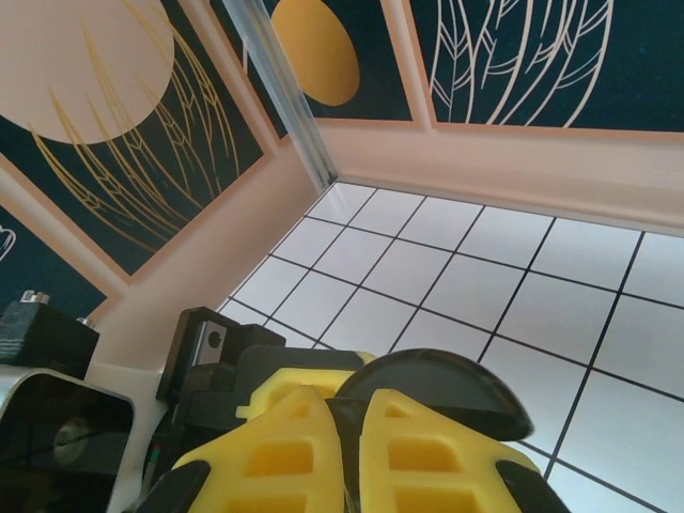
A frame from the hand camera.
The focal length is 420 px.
Input: Give me the depth of the point at (631,389).
Output: ~39 centimeters.
Input: nearer the camera? the point at (672,324) or the point at (242,363)
Output: The point at (242,363).
Input: So how far is the point at (672,324) from the point at (242,363)?
Output: ~46 centimeters.
Input: Let me know the depth of the point at (494,219).
Output: ~60 centimeters.
